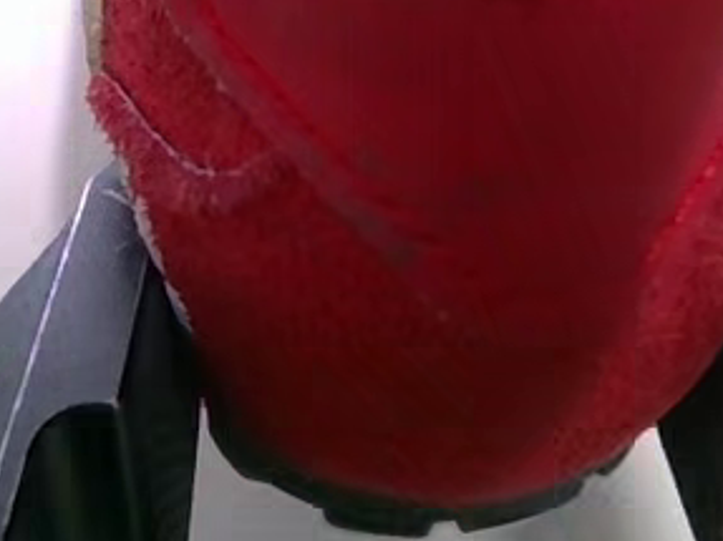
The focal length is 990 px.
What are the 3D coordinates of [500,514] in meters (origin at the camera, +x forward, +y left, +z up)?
(0.078, -0.010, -0.018)

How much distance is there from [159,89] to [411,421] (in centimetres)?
2.8

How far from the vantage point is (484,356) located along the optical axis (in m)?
0.062

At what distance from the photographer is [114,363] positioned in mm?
68

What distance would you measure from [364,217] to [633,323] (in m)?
0.019

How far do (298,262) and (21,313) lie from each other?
23 mm

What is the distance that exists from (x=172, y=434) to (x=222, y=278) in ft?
0.053

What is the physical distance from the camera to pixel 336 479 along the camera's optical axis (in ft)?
0.249

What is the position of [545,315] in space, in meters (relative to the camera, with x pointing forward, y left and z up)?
(0.060, -0.011, -0.003)

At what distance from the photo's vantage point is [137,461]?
0.228ft

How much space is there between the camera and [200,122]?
6.3 centimetres

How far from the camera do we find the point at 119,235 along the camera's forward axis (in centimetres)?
7.6

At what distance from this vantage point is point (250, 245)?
0.063 metres

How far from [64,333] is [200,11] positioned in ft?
0.084

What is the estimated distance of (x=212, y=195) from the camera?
6.3cm

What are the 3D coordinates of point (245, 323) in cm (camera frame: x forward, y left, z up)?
(6.8, 0.8, -0.4)

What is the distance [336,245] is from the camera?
2.38 inches
